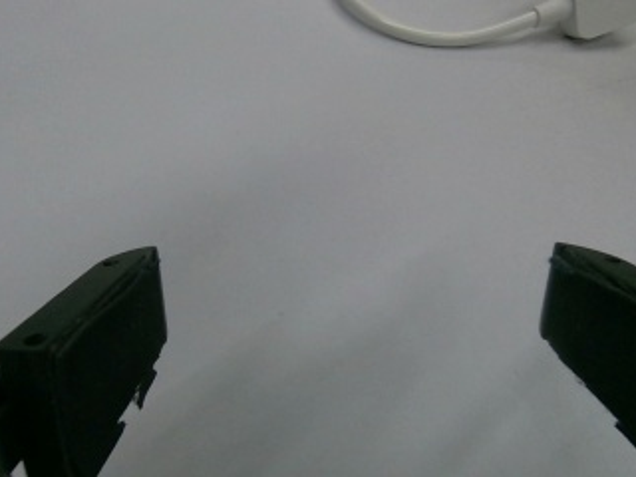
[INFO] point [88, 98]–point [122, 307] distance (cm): 16.0
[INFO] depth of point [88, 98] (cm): 19.5
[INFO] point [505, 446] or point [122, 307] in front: point [122, 307]
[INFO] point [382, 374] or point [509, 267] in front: point [382, 374]
